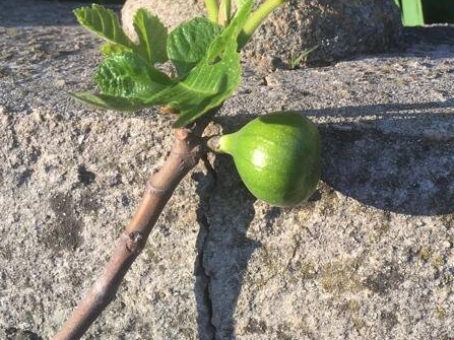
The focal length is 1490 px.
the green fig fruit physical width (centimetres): 3.7
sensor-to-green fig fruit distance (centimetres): 57.6
